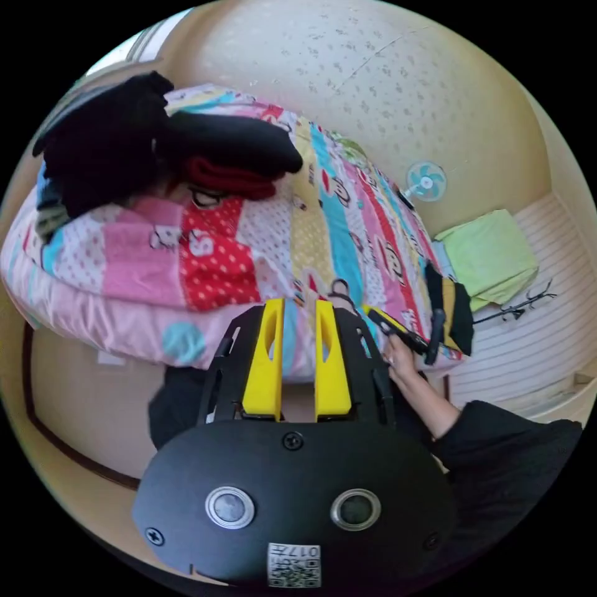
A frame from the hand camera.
Q: How far away from the viewer does pixel column 299, row 189 sit (cm)? Leave out the unit.
A: 44
Q: For this image, determine the depth of pixel column 444, row 245. Measure in cm. Leave out the unit.
A: 166
Q: Does pixel column 288, row 178 sit beyond the 98 centimetres mark from the camera?
A: No.
Q: As seen in the photo, which lies farther from the camera: pixel column 423, row 243 or pixel column 309, row 183?
A: pixel column 423, row 243
